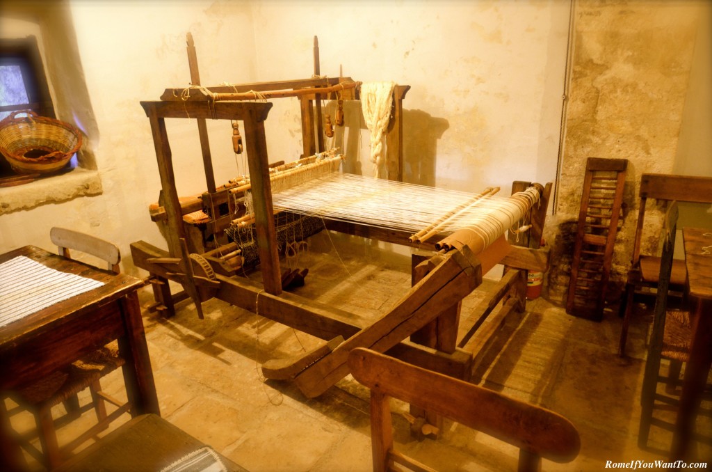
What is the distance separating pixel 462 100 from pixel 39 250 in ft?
9.66

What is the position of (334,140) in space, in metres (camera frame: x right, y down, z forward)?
(-0.21, -0.92, 4.33)

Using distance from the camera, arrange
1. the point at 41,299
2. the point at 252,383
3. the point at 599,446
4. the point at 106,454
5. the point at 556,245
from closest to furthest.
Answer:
1. the point at 106,454
2. the point at 41,299
3. the point at 599,446
4. the point at 252,383
5. the point at 556,245

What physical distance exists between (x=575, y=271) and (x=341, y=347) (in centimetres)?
197

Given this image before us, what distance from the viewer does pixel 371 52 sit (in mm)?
3812

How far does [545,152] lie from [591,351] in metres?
1.43

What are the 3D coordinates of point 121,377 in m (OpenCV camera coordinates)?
(-1.46, 0.88, 2.78)

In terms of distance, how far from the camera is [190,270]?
276 centimetres

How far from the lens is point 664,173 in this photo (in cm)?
287

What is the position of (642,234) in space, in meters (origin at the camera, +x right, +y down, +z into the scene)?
(1.98, -0.01, 3.08)

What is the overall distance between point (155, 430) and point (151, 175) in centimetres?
299

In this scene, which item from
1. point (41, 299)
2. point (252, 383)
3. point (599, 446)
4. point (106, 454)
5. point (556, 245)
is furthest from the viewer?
point (556, 245)

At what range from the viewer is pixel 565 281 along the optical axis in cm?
336

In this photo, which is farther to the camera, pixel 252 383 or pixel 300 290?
pixel 300 290

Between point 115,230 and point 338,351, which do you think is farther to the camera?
point 115,230

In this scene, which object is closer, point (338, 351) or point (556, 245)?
point (338, 351)

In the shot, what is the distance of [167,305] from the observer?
3.41m

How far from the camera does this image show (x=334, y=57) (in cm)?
403

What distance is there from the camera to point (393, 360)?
1.30 m

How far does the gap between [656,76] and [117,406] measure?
3.66 m

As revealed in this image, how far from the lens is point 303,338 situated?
3146 mm

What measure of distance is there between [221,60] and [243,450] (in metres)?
3.50

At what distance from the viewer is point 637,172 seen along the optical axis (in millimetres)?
2967
